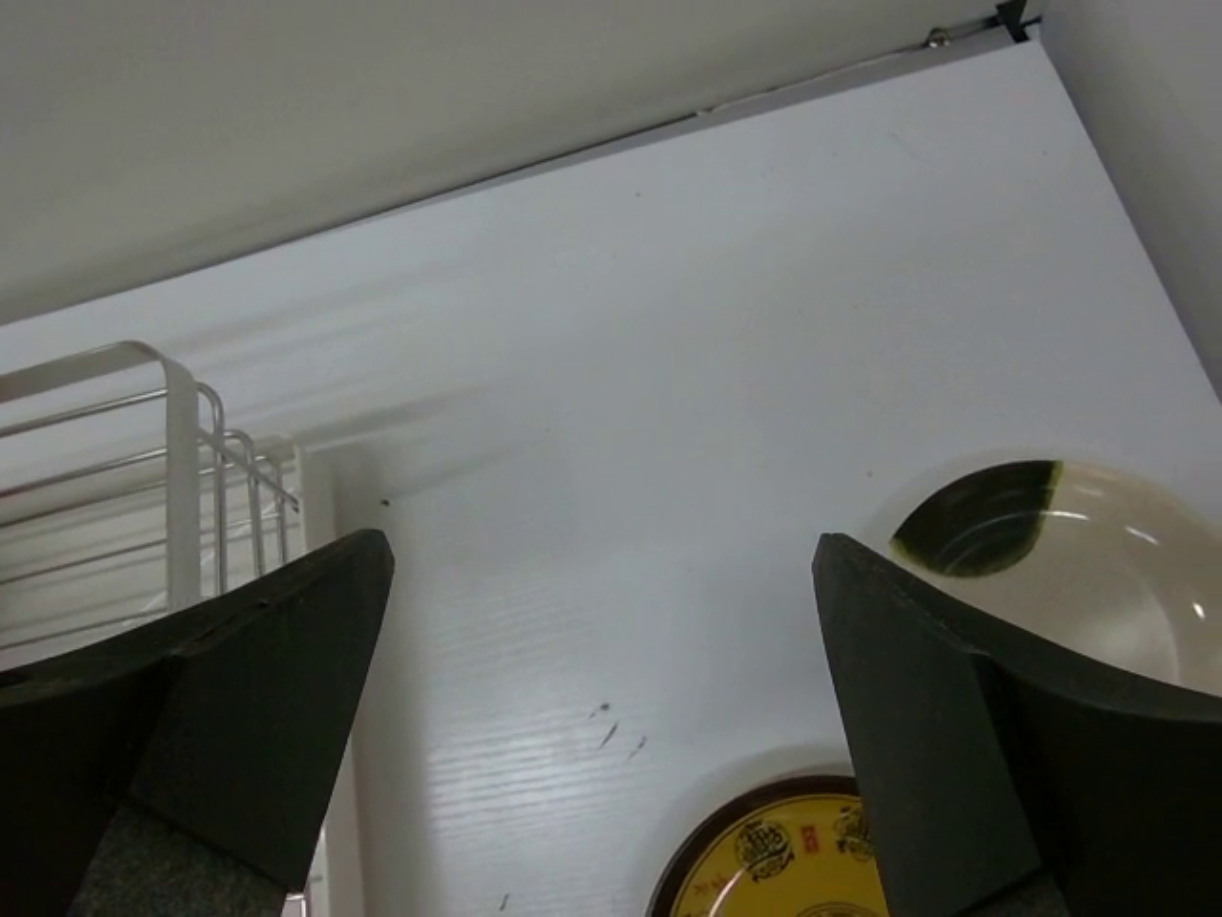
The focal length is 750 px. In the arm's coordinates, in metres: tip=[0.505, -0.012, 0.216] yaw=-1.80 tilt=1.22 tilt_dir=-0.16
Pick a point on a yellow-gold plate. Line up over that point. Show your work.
Yellow-gold plate: pixel (787, 851)
Going straight down, the gripper lands at: (696, 643)
Offset right in the image ≈ 0.034 m
Offset up in the image ≈ -0.081 m
Image right, in the arm's axes = (cos(yaw), sin(yaw)) = (cos(-1.80), sin(-1.80)) = (-0.227, -0.974)
Image up, in the arm's axes = (-sin(yaw), cos(yaw)) = (0.974, -0.227)
Move = offset right × image right + offset up × image up = 0.034 × (-0.227, -0.974) + (-0.081) × (0.974, -0.227) = (-0.087, -0.015) m
New position = tip + move = (0.505, -0.012) + (-0.087, -0.015) = (0.418, -0.027) m
Distance to move = √((-0.087)² + (-0.015)²) = 0.088 m
Lined up before moving (within 0.02 m)? 0.088 ≥ 0.02, so no
